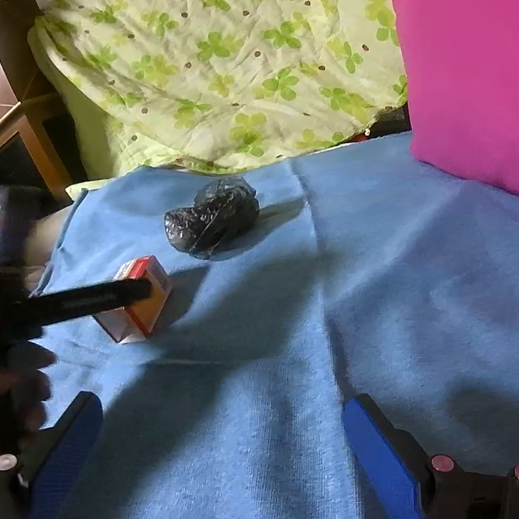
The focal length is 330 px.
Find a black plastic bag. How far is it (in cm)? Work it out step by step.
Pixel: (225, 209)
Edges: (172, 245), (253, 189)
Size in the image = sqrt((253 - 172)^2 + (245 - 189)^2) = 98 px
True size ≈ 11.5 cm
Depth = focal length * true size / size in the image = 330 * 11.5 / 98 = 38.7 cm
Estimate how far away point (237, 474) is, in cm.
16.2
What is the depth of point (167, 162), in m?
0.68
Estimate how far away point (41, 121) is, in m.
0.79
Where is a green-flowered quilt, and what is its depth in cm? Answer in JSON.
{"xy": [219, 49], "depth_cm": 70.2}
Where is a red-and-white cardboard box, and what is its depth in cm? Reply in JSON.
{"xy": [133, 322], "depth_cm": 29.5}
